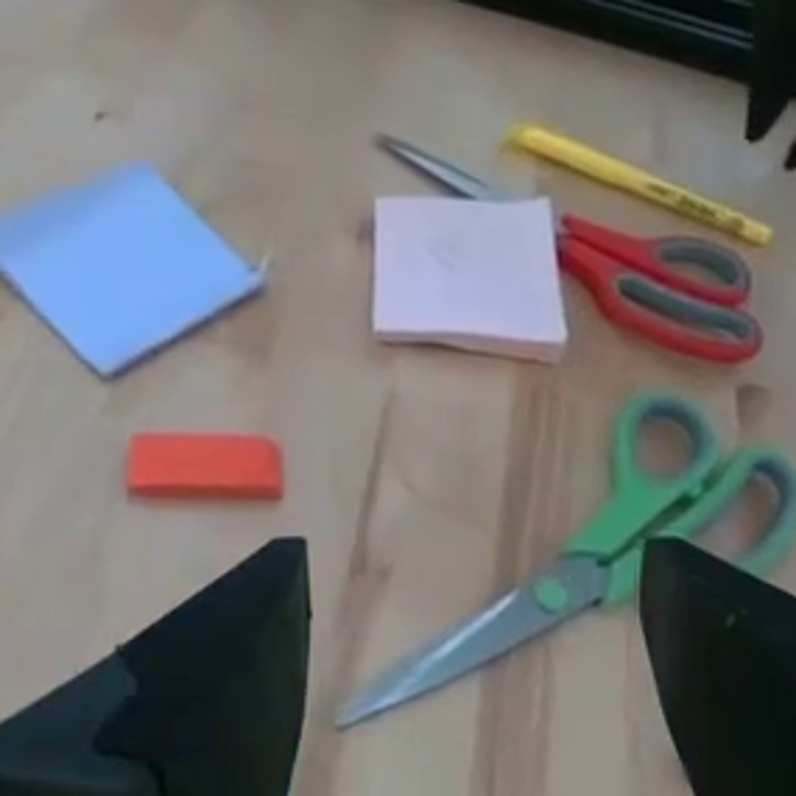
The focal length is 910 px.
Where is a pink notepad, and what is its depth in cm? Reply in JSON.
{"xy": [467, 272], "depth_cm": 36.7}
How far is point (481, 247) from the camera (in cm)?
37.5
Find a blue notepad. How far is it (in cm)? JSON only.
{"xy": [127, 261], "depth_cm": 34.3}
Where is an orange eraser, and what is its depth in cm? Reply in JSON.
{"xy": [202, 462], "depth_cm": 29.5}
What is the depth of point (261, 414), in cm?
31.8
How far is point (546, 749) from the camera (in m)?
0.27
